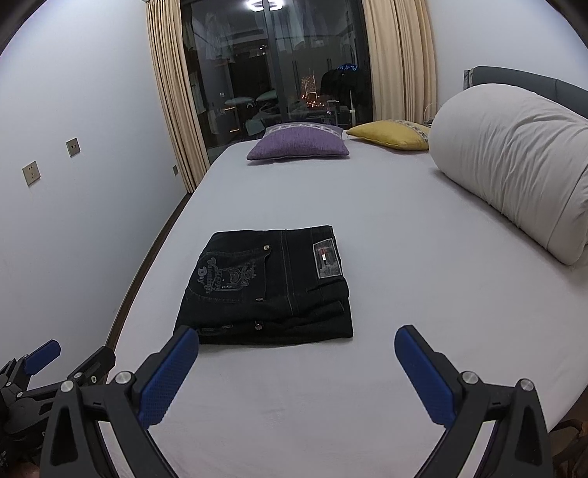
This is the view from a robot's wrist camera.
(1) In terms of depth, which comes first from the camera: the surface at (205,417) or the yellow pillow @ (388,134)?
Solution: surface at (205,417)
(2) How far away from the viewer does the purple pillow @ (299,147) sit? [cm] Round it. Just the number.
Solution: 101
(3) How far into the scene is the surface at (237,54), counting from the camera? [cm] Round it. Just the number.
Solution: 252
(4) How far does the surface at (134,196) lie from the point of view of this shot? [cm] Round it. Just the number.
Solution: 160
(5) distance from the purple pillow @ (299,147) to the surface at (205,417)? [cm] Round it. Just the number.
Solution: 101
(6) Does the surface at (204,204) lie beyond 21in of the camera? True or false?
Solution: true
